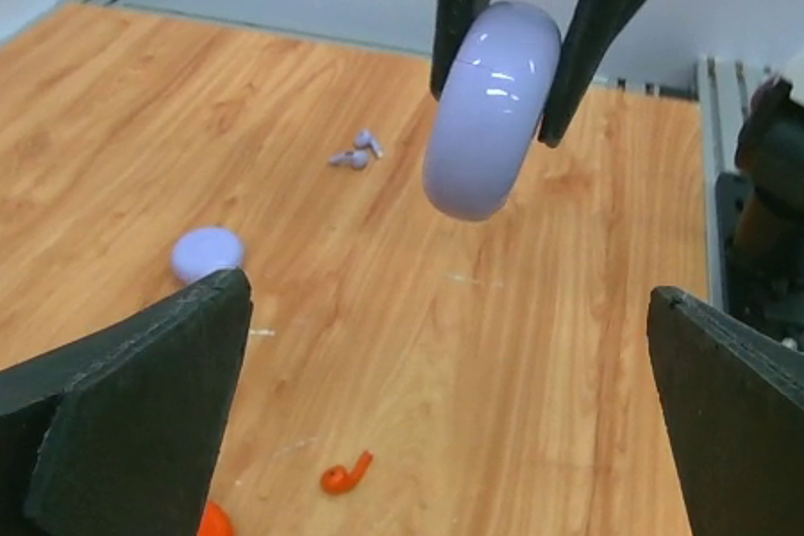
With 1.2 cm more along my pointing direction, would I still be short of the rounded lilac charging case at x=497, y=84?
yep
Would the hand remain short of the lilac disc at x=208, y=249 following a 14 cm forward move along its axis?
yep
Would you say the lilac disc at x=208, y=249 is left or right of the gripper?
left
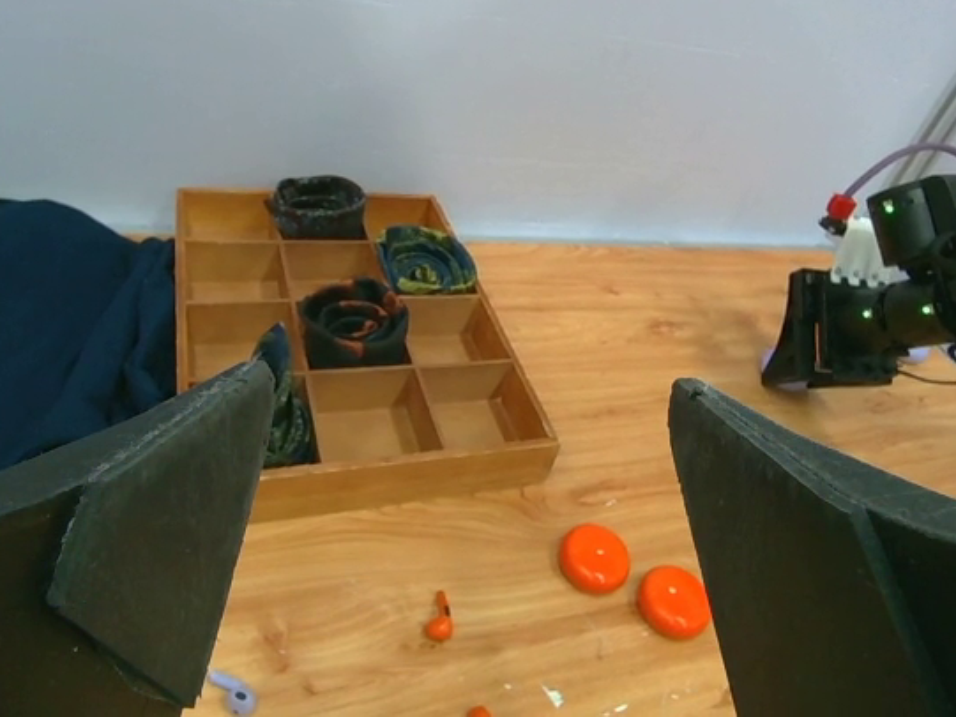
With 2 cm more along my pointing direction, would I still be short of the orange-red earbud at x=440, y=629?
yep
Would you say the orange-red earbud at x=440, y=629 is left or right of the gripper?
left
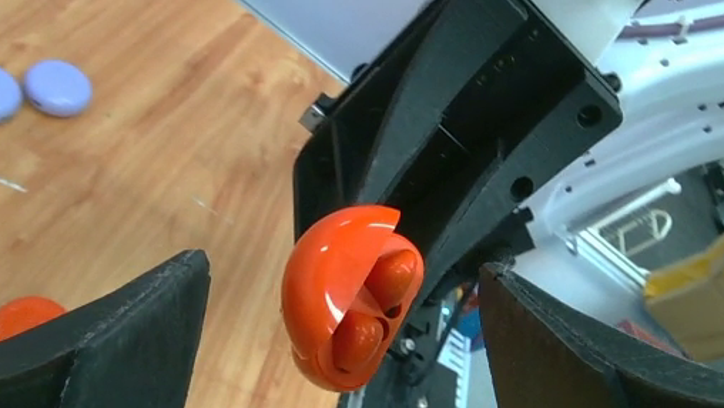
With 14 cm more along my pointing direction, would I still be short of the orange disc at x=26, y=313?
nope
Would you say the orange disc at x=26, y=313 is left or right of the gripper?
left
